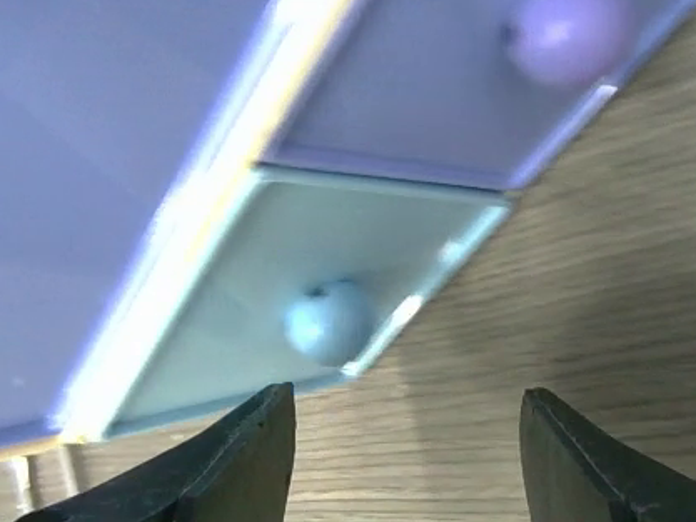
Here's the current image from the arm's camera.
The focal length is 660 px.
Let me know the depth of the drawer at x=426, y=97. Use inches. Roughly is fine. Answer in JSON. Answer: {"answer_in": 4}
